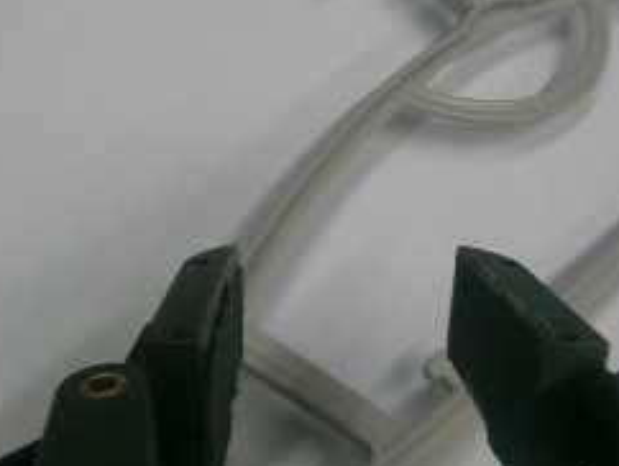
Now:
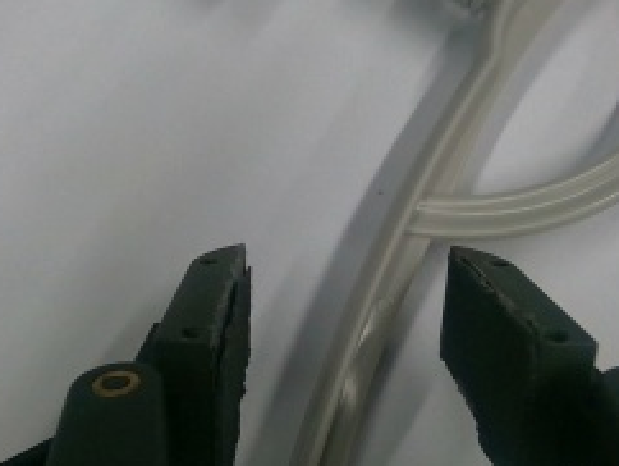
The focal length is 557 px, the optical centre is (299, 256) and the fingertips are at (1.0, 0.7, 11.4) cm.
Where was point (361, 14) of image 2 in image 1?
[393, 10]
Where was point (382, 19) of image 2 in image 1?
[405, 16]
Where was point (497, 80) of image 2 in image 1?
[459, 44]
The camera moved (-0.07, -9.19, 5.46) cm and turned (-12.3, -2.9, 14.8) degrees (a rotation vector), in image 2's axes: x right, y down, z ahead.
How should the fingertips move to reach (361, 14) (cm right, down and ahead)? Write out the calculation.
Match in image 1: (393, 10)
Lens distortion: small
With the camera's turn undone = (393, 10) rotated by (12.3, 2.9, -14.8) degrees = (344, -175)
Parallax in y = -175 − 14 = -189 px
Pixels from centre = -175 − 256 = -431 px
Depth = (focal length × move down − pixels from centre × move ahead) / parallax = (557 × (-9.19) − (-431) × 5.46) / (-189) = (-5118.83 − (-2353.26)) / (-189) = -2765.57 / (-189) = 14.6 cm
Right of the camera = (x − centre x) × depth / focal length = (361 − 299) × 14.6 / 557 = 1.6 cm
Down from the camera = (y − centre y) × depth / focal length = (14 − 256) × 14.6 / 557 = -6.3 cm
From the fingertips = (right, down, depth) − fingertips = (1.6, -6.3, 14.6) − (1.0, 0.7, 11.4) = (0.6, -7.0, 3.2) cm
Would closing now pinch that exact spot? no
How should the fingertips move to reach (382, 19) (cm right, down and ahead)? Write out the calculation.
Match in image 1: (405, 16)
Lens distortion: small
With the camera's turn undone = (405, 16) rotated by (12.3, 2.9, -14.8) degrees = (359, -172)
Parallax in y = -172 − 19 = -191 px
Pixels from centre = -172 − 256 = -428 px
Depth = (focal length × move down − pixels from centre × move ahead) / parallax = (557 × (-9.19) − (-428) × 5.46) / (-191) = (-5118.83 − (-2336.88)) / (-191) = -2781.95 / (-191) = 14.6 cm
Right of the camera = (x − centre x) × depth / focal length = (382 − 299) × 14.6 / 557 = 2.2 cm
Down from the camera = (y − centre y) × depth / focal length = (19 − 256) × 14.6 / 557 = -6.2 cm
From the fingertips = (right, down, depth) − fingertips = (2.2, -6.2, 14.6) − (1.0, 0.7, 11.4) = (1.2, -6.9, 3.2) cm
Would closing now pinch that exact spot? no
